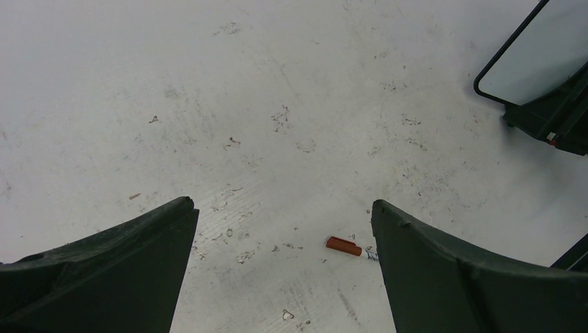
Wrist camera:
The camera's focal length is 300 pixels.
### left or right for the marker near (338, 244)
Right

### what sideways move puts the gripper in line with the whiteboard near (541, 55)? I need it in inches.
Right by 12.5 in

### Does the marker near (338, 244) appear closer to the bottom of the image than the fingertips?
Yes

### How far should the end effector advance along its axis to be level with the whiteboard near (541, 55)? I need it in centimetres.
~27.2 cm

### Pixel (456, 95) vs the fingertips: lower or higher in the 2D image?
Higher

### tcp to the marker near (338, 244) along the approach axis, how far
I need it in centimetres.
~7.4 cm

